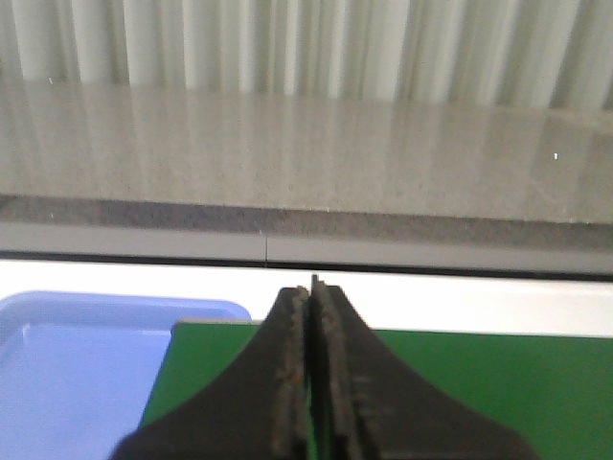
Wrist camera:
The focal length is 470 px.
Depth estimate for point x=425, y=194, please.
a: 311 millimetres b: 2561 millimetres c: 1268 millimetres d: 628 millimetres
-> d
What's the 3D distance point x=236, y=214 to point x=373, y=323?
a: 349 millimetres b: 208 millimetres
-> b
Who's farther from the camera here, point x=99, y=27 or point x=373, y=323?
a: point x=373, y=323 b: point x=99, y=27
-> b
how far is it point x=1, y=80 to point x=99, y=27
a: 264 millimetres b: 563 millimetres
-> a
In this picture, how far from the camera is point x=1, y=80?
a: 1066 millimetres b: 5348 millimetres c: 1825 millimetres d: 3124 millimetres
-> a
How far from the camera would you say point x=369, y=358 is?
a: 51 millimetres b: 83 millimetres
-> b
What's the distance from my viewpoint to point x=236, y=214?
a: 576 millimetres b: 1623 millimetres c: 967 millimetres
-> a
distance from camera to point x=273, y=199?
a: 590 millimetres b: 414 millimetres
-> a
